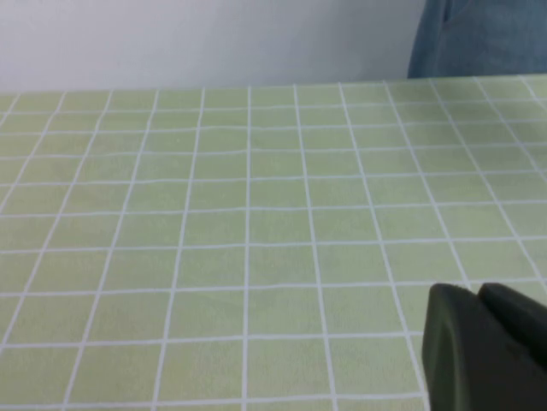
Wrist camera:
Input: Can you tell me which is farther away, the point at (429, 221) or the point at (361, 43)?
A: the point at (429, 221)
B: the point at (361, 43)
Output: B
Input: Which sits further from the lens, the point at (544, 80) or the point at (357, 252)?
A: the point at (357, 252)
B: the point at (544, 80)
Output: B
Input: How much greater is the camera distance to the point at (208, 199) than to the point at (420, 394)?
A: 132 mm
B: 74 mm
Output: A
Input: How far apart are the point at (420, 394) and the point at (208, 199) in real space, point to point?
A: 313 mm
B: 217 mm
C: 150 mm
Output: B
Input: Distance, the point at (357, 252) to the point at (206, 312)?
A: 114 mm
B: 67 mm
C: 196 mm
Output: A
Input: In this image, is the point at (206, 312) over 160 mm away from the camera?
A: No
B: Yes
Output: B
